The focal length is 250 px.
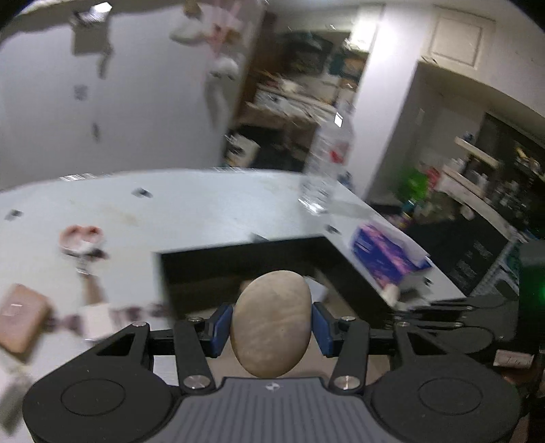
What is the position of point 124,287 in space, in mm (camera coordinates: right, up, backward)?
(-164, -43, -247)

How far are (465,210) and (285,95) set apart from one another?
80.17 inches

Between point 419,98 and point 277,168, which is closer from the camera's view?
point 277,168

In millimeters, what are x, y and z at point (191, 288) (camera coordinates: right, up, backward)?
(-83, -40, -252)

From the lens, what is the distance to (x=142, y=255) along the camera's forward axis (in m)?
0.293

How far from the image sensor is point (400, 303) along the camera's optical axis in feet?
1.137

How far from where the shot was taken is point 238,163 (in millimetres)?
1086

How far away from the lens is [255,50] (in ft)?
7.983

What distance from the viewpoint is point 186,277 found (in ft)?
0.794

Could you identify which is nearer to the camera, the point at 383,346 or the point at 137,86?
the point at 383,346

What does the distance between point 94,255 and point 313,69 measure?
124.15 inches

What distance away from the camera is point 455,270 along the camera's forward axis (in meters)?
1.225

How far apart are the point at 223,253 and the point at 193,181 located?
0.969ft

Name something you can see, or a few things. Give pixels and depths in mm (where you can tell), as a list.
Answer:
- brown wooden square (18,320)
- smooth tan stone (270,321): 123 mm

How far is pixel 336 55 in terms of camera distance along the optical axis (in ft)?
7.071

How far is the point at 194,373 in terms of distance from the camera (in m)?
0.065

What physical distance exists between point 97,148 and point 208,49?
1.947 feet

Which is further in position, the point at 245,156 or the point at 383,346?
the point at 245,156
